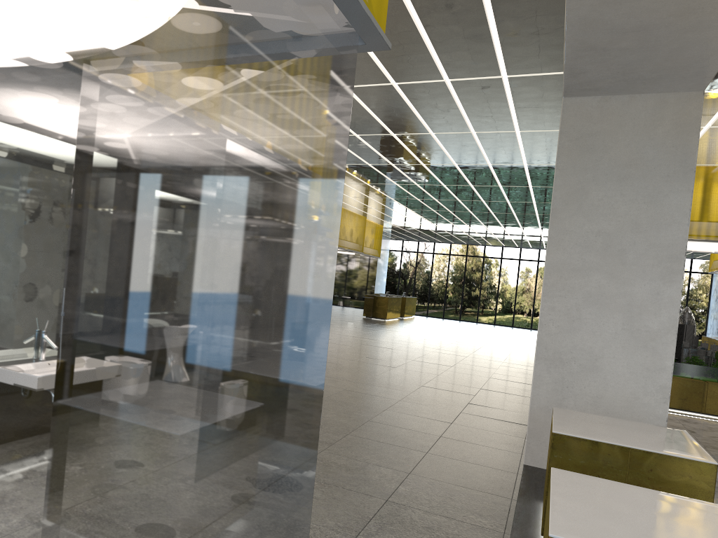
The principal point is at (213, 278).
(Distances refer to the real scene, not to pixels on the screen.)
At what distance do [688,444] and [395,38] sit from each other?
19.7ft

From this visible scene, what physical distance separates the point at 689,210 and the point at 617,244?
90 centimetres

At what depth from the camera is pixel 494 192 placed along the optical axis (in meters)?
20.8

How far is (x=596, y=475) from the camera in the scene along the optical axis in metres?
5.74

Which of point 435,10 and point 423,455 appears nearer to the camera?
point 435,10

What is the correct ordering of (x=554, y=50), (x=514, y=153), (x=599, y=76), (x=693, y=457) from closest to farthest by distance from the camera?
(x=693, y=457) < (x=599, y=76) < (x=554, y=50) < (x=514, y=153)

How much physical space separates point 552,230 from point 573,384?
86.8 inches

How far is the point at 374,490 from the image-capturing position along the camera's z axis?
7.04 m

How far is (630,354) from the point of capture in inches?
321

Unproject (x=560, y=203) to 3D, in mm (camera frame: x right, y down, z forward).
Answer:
(5002, -1076, 8619)

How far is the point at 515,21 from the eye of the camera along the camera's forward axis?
7552mm

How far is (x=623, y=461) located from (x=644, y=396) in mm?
3116

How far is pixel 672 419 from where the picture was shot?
13.5 metres

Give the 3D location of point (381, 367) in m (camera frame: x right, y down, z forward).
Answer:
(4.78, 2.56, 17.13)

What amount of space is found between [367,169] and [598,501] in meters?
15.8

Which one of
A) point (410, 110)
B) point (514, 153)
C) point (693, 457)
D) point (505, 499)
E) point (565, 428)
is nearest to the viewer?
point (693, 457)

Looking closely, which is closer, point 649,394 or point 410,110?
point 649,394

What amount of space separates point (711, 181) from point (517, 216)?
41.9ft

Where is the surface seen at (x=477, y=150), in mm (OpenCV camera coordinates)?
(6534, -3141, 14770)

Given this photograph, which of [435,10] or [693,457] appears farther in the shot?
[435,10]

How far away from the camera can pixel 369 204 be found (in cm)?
2724

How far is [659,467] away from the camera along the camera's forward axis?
18.0 feet

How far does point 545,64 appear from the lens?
884 cm
